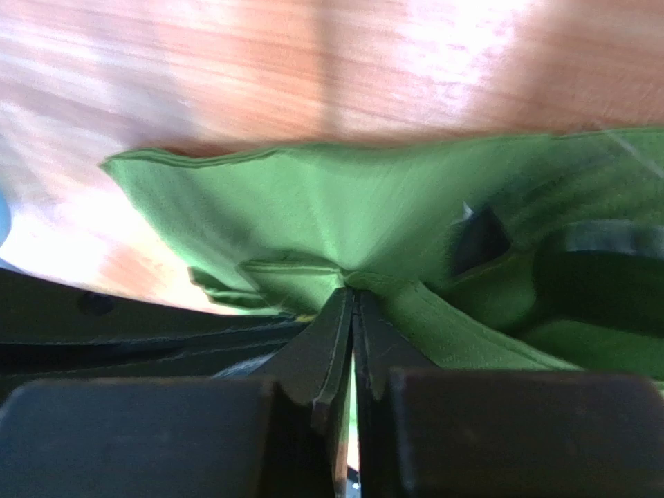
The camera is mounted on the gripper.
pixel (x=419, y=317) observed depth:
129mm.
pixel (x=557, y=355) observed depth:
107mm.
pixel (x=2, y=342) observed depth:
107mm.
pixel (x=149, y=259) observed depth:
246mm.
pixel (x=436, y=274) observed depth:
119mm.
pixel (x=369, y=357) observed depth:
88mm.
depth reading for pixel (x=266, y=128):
121mm.
